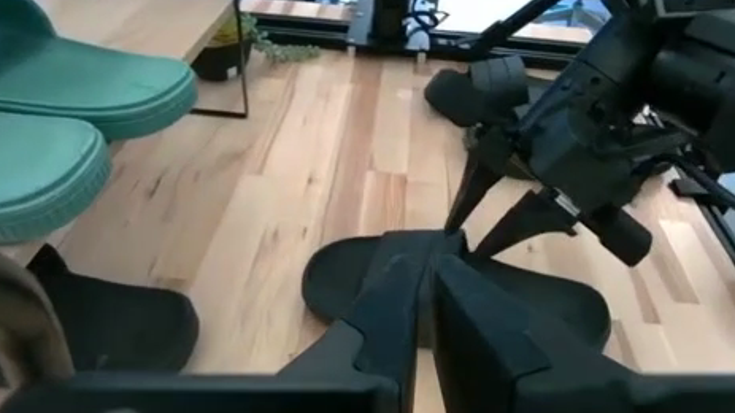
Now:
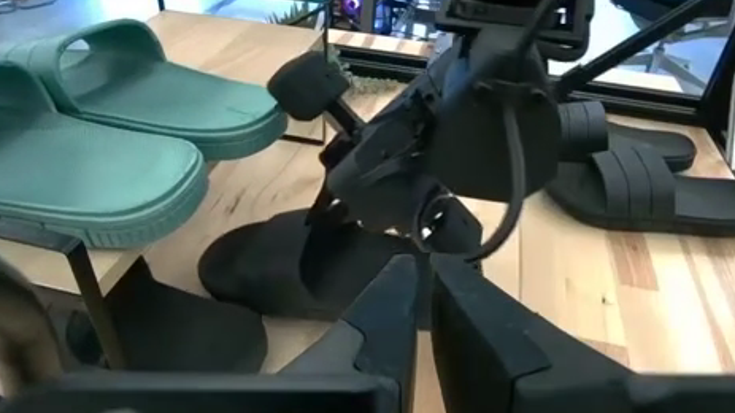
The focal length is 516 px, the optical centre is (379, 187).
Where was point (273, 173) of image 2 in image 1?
[195, 151]
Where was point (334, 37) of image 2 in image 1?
[250, 5]
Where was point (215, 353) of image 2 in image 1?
[142, 340]
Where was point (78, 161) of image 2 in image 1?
out of view
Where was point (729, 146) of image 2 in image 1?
hidden
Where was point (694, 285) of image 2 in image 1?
hidden
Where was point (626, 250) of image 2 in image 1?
hidden
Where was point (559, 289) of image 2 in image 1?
hidden
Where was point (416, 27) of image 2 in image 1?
out of view
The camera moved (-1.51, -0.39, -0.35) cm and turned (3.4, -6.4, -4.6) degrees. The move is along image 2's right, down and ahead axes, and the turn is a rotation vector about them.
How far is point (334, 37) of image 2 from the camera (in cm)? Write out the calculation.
Match in image 1: (250, 5)
Lens distortion: small
With the camera's turn undone = (250, 5) rotated by (-3.4, 6.4, 4.6) degrees = (325, 35)
Disparity in x = 325 - 334 = -9 px, too small to triangulate
Depth by eye ≈ 95.2 cm
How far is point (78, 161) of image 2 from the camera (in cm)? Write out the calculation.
Match in image 1: out of view, so can't triangulate
Depth by eye ≈ 30.5 cm
